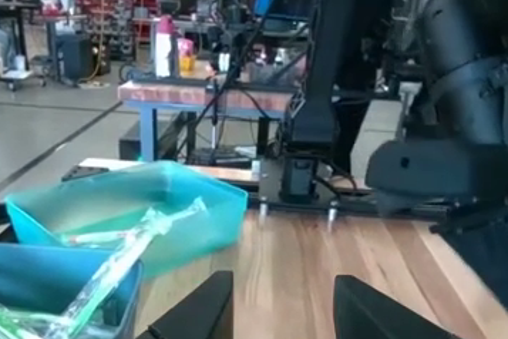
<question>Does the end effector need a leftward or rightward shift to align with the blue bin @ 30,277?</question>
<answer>Left</answer>
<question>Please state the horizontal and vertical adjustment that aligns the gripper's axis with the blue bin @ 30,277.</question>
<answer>21.2cm to the left; 14.1cm down</answer>
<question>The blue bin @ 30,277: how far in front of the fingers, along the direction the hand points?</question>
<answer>Around 29.1cm</answer>
